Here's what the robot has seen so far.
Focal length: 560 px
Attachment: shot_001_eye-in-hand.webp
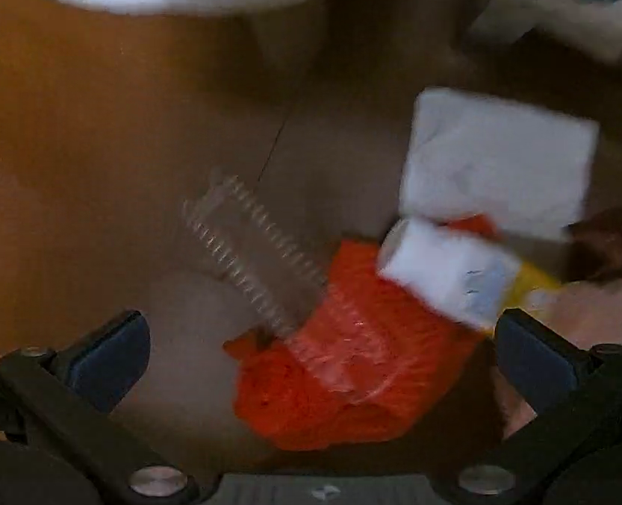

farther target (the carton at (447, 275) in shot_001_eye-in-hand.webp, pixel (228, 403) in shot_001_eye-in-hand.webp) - pixel (228, 403) in shot_001_eye-in-hand.webp
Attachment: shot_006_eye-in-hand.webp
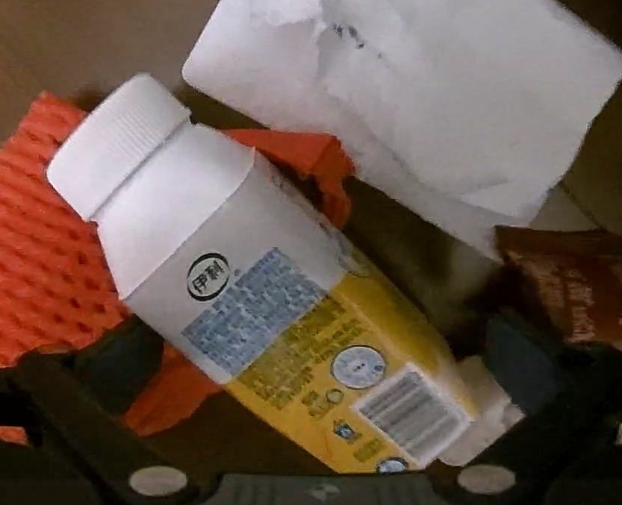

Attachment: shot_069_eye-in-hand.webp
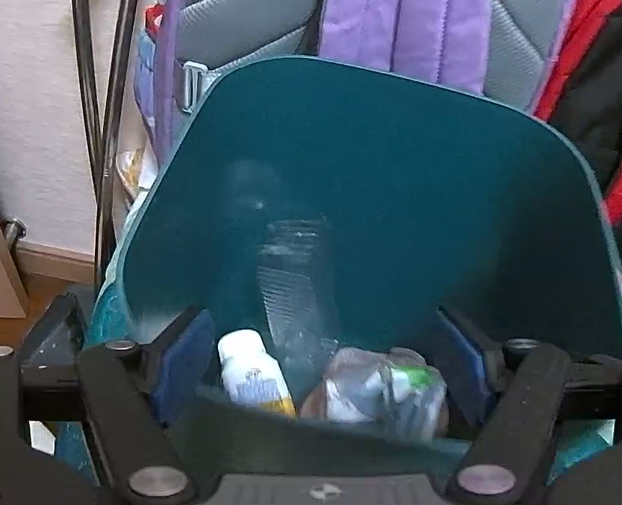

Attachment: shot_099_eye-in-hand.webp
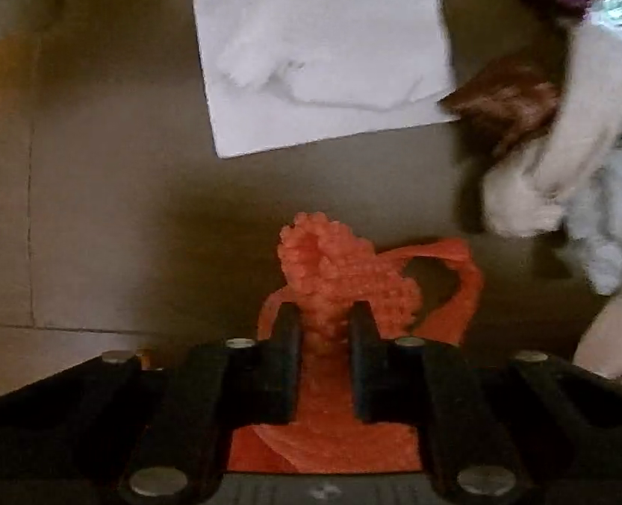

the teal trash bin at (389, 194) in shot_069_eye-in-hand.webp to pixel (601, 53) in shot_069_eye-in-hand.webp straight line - 11 inches
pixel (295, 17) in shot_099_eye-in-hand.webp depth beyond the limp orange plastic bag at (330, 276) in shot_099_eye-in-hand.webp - 4 inches
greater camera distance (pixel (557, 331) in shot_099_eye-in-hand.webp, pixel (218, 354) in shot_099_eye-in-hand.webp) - pixel (557, 331) in shot_099_eye-in-hand.webp
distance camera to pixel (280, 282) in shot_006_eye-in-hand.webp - 5 inches
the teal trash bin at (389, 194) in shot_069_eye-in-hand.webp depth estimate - 15 inches
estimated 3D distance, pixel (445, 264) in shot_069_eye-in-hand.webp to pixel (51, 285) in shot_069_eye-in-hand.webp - 31 inches
